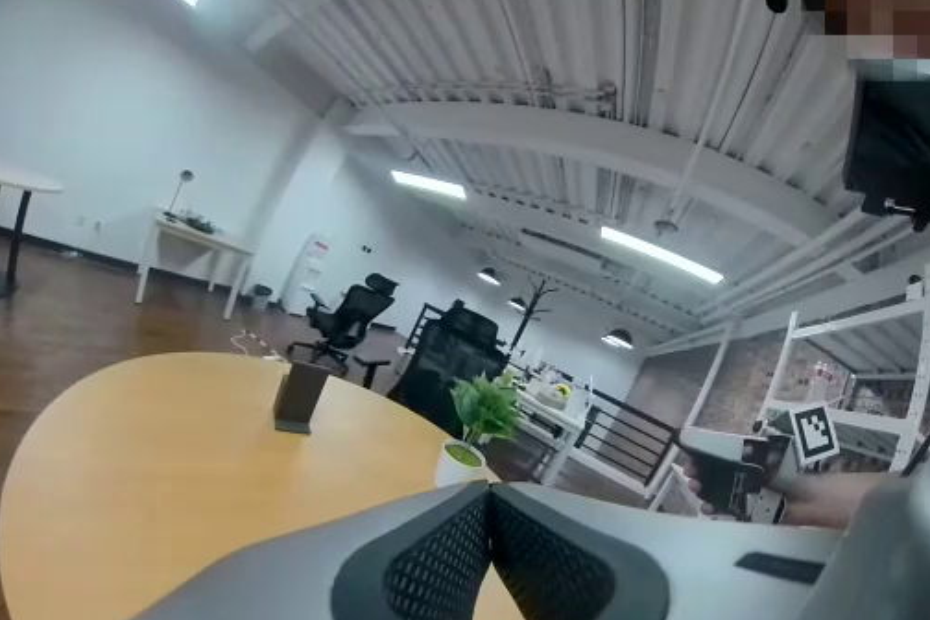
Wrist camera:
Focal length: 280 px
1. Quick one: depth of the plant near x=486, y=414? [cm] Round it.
It's roughly 59 centimetres from the lens.
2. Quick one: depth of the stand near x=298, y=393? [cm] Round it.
It's roughly 52 centimetres from the lens.
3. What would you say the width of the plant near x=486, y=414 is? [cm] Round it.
Around 13 centimetres, I'd say.
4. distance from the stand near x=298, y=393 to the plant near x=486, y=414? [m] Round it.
It comes to 0.41 metres.
